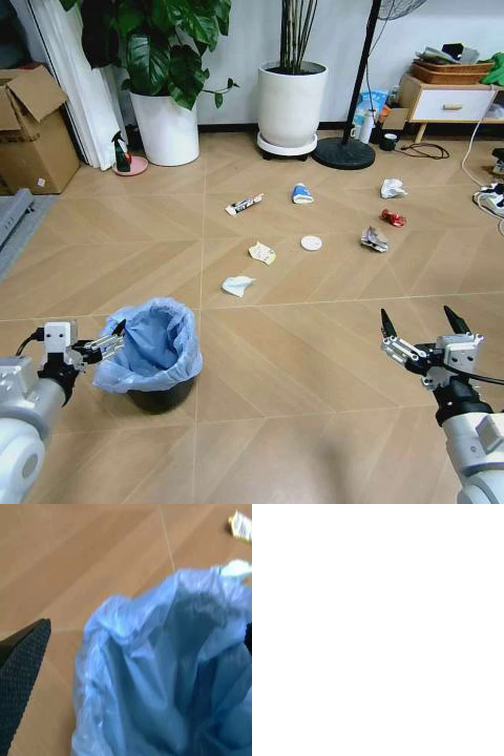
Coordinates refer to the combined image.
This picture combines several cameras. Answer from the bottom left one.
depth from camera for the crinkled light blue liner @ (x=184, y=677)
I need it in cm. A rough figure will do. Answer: The depth is 39 cm.
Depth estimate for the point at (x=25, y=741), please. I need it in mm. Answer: I'd estimate 468 mm.
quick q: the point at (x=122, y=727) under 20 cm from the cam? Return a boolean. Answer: false
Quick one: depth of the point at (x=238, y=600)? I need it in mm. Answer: It's about 307 mm away.
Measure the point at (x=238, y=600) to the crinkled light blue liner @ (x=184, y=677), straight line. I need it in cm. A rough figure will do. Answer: Looks like 13 cm.
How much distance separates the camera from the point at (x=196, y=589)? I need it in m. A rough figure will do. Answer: About 0.32 m.
